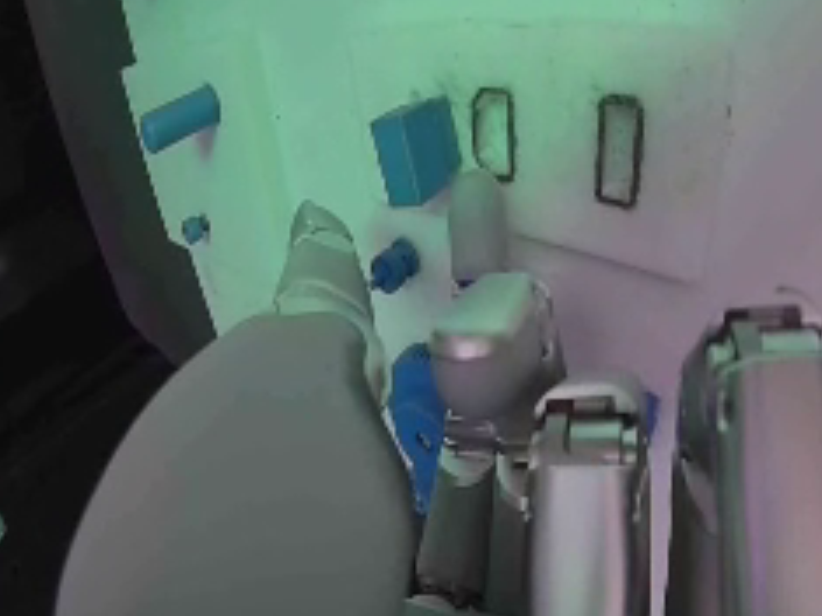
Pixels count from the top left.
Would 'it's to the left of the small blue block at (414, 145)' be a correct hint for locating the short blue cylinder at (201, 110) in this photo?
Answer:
yes
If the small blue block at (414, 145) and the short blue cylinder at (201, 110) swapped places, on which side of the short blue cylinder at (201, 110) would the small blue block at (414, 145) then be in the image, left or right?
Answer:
left
